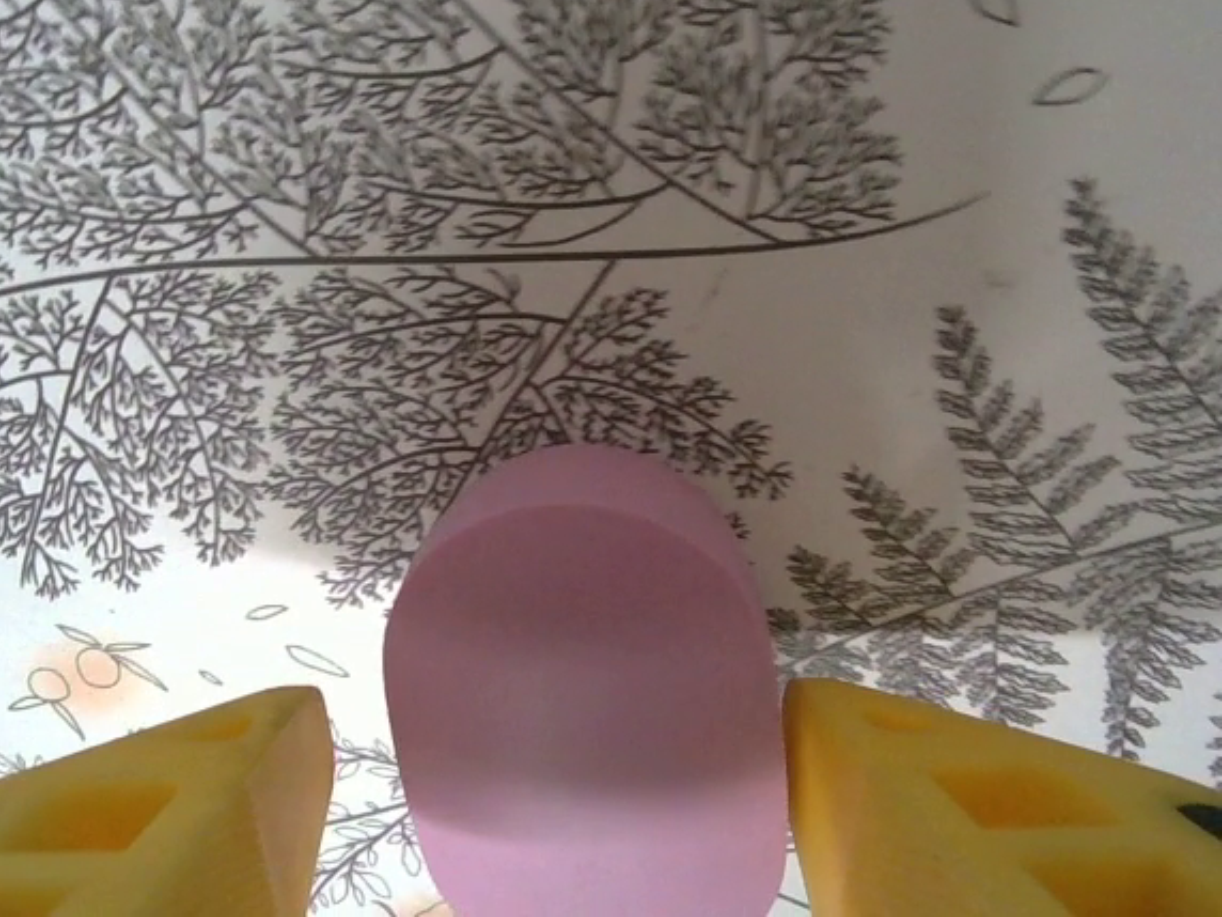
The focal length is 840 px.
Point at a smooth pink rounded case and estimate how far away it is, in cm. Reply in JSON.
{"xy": [584, 702], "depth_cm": 8.6}
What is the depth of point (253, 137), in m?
0.10
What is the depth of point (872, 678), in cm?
10.6
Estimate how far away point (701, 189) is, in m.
0.09
